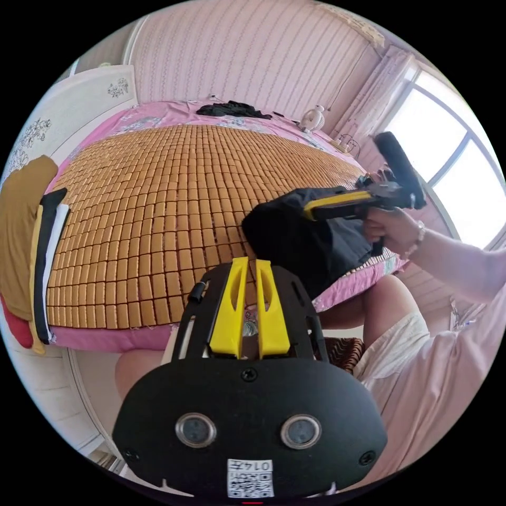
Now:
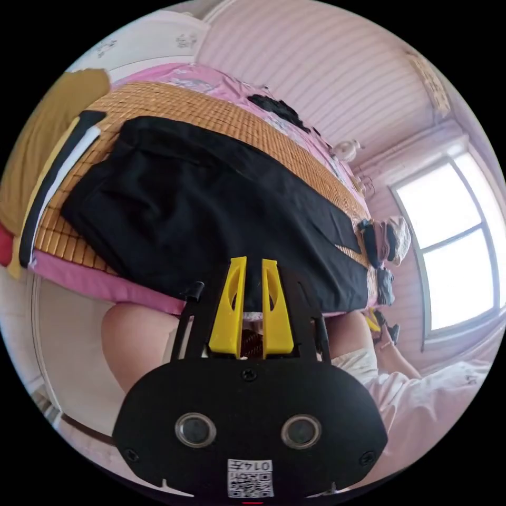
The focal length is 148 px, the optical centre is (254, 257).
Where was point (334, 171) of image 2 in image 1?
[311, 143]
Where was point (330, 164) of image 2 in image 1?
[304, 138]
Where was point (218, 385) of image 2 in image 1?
on the gripper
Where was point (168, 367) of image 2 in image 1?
on the gripper
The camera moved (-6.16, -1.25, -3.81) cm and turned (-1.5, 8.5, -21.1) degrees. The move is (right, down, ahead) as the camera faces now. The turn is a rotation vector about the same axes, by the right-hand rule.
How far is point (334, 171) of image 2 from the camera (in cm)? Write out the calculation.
Match in image 1: (311, 143)
Lens distortion: too large to triangulate
Depth ≈ 102.0 cm
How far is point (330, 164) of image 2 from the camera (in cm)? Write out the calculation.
Match in image 1: (304, 138)
Lens distortion: too large to triangulate
Depth ≈ 103.0 cm
